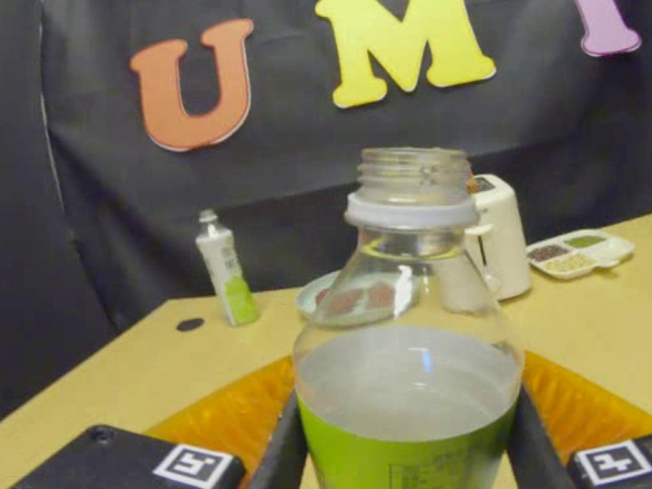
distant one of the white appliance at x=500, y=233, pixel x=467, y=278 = white appliance at x=500, y=233
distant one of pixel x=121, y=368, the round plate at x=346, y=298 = pixel x=121, y=368
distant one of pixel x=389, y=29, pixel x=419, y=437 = pixel x=389, y=29
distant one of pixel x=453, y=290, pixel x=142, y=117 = pixel x=142, y=117
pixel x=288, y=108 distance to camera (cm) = 79.0
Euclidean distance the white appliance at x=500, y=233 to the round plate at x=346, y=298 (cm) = 41.3
